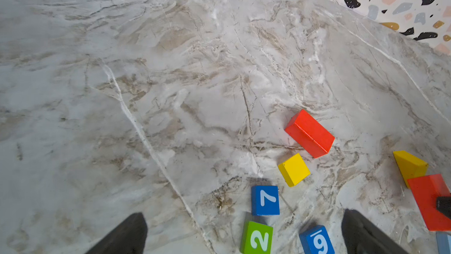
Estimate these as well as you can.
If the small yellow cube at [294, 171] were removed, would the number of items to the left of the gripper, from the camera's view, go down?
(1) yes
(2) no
2
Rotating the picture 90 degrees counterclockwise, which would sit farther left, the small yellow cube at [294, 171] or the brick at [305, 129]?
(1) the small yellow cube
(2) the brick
2
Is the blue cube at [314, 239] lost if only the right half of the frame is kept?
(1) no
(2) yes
1
